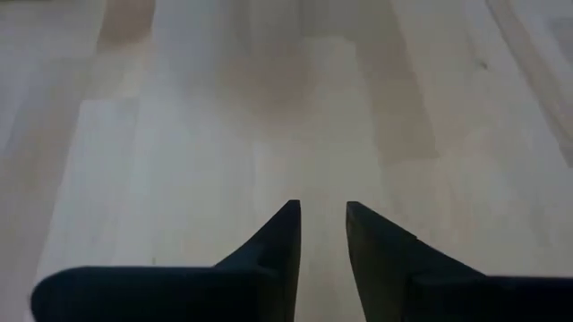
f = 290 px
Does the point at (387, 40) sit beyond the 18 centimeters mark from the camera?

Yes.

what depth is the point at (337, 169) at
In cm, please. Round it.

21

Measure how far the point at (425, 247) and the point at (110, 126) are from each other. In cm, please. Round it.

24

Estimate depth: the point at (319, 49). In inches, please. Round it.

10

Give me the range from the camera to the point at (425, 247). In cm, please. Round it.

7

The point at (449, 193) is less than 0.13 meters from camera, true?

No.

